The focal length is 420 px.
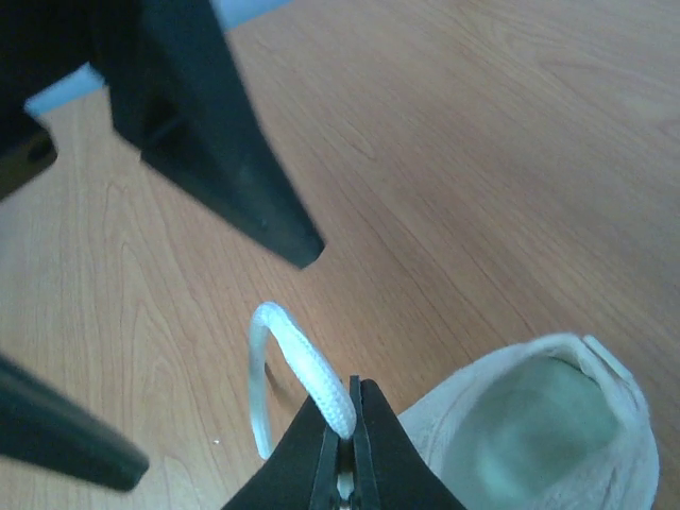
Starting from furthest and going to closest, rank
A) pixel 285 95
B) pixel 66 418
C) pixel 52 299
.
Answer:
pixel 285 95 → pixel 52 299 → pixel 66 418

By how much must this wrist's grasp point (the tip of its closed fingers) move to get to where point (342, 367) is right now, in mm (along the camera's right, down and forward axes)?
(0, 29, 135)

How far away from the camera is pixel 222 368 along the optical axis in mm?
246

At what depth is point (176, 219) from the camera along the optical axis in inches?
12.98

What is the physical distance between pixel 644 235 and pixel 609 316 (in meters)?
0.058

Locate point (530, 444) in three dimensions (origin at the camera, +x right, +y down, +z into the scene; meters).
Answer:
(0.065, 0.065, 0.140)

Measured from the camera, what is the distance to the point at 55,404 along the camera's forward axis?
7.1 cm

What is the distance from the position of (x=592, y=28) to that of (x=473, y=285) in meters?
0.276

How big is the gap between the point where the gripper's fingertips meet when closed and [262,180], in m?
0.054

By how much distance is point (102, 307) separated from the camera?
29.4cm

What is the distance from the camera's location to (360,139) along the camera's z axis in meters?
0.336

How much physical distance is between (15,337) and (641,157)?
445mm

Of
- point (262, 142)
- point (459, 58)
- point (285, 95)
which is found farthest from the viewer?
point (285, 95)

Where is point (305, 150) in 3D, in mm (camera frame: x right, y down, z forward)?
(-29, -86, 344)

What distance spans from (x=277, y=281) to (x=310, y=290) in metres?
0.025

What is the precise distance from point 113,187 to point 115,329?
155 millimetres

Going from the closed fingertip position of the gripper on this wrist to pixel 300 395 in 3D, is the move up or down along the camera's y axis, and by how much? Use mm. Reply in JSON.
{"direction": "down", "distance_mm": 43}

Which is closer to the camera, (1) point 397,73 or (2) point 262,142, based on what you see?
(2) point 262,142

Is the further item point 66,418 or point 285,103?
point 285,103

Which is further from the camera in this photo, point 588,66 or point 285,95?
point 285,95

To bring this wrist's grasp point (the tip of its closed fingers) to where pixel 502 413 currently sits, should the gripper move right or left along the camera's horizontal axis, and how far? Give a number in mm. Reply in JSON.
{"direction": "right", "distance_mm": 56}

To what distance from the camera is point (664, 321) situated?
206mm

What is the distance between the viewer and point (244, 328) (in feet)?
0.847

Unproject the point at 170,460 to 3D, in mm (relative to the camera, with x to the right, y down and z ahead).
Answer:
(-91, 111, 221)

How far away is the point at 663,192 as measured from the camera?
0.247 metres

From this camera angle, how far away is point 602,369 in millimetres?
120

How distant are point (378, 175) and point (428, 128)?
60 mm
